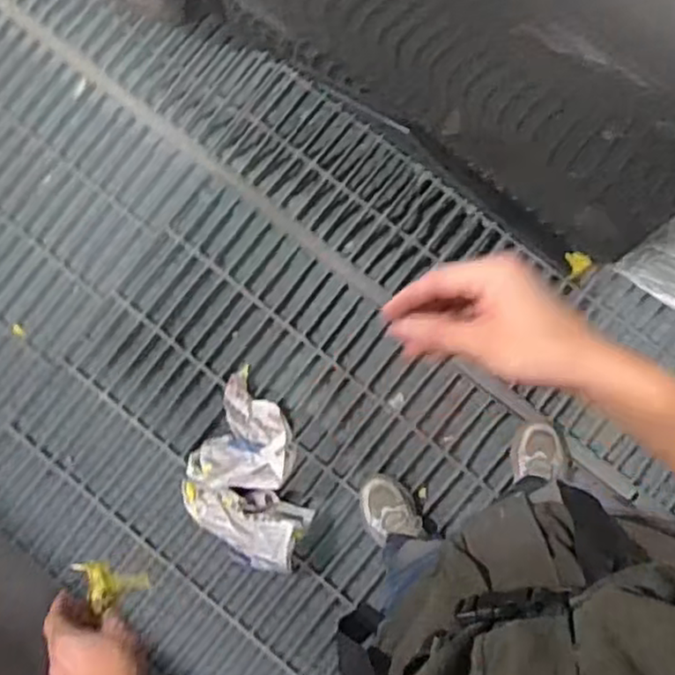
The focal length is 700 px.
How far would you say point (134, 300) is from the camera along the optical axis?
5.189 feet

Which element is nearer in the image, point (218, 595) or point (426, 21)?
point (426, 21)

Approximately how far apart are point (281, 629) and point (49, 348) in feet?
2.61

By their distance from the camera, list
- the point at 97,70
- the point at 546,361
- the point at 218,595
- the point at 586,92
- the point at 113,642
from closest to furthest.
the point at 546,361, the point at 113,642, the point at 586,92, the point at 218,595, the point at 97,70

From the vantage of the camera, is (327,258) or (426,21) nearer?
(426,21)

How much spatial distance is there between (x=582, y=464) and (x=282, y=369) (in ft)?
2.17

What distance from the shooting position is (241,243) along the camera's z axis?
1574 mm

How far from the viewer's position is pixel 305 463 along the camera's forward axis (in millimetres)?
1519

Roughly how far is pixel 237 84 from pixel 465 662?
1.47 m

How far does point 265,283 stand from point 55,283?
484mm

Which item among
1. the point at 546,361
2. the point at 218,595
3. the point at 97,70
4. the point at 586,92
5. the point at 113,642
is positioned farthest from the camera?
the point at 97,70

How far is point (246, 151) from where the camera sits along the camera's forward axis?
1609 millimetres

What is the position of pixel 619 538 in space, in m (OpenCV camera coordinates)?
(0.200, 0.143, 0.499)

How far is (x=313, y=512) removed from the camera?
1.51 m

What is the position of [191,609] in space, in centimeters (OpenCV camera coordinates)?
(-31.3, 58.3, 150.9)

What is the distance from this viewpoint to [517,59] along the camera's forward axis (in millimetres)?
770

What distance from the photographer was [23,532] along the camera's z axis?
59.63 inches

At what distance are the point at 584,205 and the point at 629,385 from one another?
0.49 metres

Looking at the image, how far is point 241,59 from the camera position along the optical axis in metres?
1.61

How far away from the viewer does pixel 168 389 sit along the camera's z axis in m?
1.56

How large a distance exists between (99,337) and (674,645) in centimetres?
142.9

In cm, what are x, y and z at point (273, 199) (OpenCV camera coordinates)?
(-14.3, -31.0, 158.1)

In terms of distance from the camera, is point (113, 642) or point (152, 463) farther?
point (152, 463)
